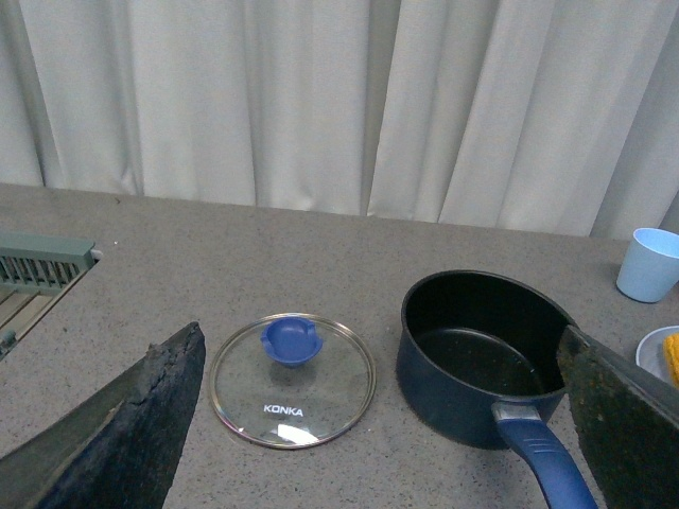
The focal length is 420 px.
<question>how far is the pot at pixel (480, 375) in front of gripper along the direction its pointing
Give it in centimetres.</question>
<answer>25 cm</answer>
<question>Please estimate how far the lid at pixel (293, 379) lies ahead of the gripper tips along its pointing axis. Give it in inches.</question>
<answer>9 in</answer>
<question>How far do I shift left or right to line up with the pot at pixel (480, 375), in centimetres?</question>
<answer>14 cm to the right</answer>
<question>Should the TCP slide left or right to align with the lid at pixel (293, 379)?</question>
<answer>Left</answer>
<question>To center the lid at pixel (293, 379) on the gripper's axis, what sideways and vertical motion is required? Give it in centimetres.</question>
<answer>6 cm to the left; 25 cm down</answer>
